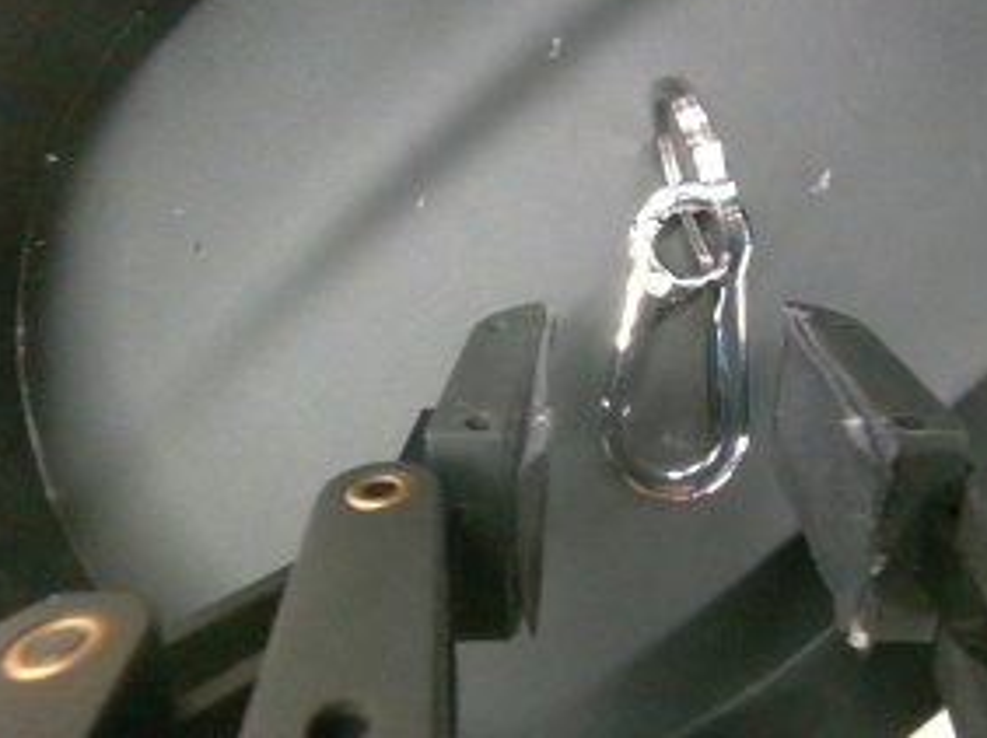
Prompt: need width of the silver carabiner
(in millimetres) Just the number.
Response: 19

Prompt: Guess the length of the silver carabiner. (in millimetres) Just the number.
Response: 67

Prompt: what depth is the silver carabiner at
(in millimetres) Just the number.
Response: 122

